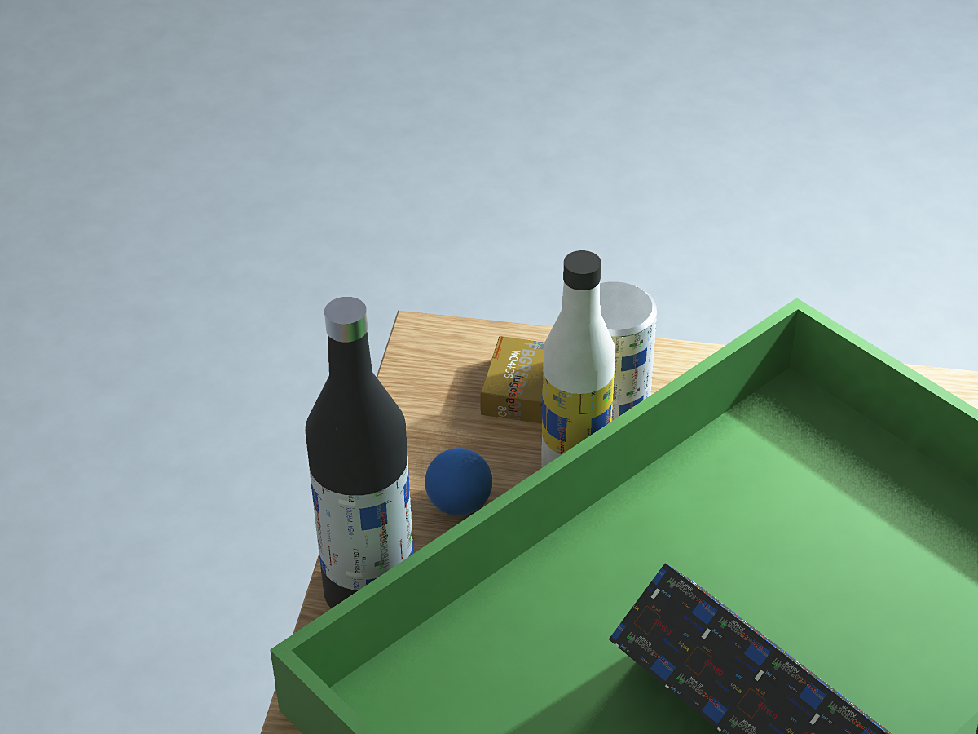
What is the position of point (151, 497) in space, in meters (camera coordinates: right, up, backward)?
(-0.463, -0.180, -2.350)

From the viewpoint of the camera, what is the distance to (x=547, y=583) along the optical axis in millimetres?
1413

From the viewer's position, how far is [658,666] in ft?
4.183

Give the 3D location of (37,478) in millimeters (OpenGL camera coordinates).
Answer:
(-629, -155, -2380)

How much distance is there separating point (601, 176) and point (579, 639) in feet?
5.310

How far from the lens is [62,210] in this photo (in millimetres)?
2836

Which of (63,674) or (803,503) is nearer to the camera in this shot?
(803,503)

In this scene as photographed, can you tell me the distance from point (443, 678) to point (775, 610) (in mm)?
276

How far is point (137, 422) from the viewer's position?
2461 millimetres

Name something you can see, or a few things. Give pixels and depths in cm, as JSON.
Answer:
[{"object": "bottle", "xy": [356, 462], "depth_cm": 126.5}]

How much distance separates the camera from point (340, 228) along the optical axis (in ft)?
9.158

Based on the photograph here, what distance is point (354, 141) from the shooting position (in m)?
2.974

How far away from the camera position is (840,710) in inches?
47.38

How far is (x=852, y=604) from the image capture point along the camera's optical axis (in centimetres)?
139.4

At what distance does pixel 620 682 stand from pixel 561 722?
0.199 feet

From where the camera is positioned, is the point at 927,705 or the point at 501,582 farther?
the point at 501,582

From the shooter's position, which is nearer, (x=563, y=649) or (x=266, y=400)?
(x=563, y=649)

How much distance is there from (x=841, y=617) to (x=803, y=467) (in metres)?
0.169
